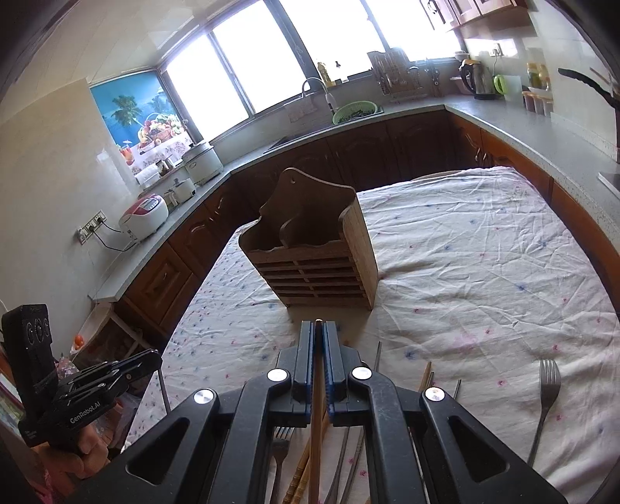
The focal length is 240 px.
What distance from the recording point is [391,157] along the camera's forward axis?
120.4cm

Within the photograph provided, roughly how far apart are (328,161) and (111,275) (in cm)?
144.4

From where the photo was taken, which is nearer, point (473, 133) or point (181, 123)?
point (473, 133)

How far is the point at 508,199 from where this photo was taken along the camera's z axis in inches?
12.90

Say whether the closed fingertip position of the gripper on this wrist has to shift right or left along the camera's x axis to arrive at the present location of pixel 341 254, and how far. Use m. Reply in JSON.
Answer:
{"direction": "right", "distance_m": 0.027}

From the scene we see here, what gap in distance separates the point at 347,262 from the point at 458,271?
16.4cm

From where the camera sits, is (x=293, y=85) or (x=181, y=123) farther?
(x=181, y=123)

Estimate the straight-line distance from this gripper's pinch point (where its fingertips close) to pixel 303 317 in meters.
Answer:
0.216

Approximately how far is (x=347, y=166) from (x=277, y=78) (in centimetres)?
117.3

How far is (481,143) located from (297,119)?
4.681 feet

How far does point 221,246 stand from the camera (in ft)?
4.514

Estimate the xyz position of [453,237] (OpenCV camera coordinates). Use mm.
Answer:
(218, -45, 329)

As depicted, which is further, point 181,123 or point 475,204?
point 181,123

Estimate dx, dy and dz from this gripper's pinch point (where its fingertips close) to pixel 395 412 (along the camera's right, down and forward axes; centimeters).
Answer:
(2.2, 0.7, -7.1)

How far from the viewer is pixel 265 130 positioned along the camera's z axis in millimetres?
1763

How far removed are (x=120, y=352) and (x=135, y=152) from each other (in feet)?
5.068

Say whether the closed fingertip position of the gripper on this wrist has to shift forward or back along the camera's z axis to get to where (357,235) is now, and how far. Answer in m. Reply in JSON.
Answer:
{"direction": "forward", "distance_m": 0.132}

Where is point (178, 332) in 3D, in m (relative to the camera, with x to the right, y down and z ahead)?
(-0.294, 0.142, 0.438)

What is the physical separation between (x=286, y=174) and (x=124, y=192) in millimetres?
1650

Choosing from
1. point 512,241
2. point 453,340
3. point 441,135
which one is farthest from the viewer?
point 441,135

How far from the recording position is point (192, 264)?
1161 mm

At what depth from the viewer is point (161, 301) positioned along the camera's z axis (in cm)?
95.2

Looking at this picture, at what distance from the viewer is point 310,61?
1.402m

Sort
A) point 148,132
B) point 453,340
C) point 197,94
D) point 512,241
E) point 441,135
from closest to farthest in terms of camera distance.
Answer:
1. point 453,340
2. point 512,241
3. point 441,135
4. point 148,132
5. point 197,94

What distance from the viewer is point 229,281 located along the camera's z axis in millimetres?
500

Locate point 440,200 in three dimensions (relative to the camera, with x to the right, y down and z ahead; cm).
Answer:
(24.5, -12.8, 41.0)

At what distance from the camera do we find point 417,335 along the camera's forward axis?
24.8 centimetres
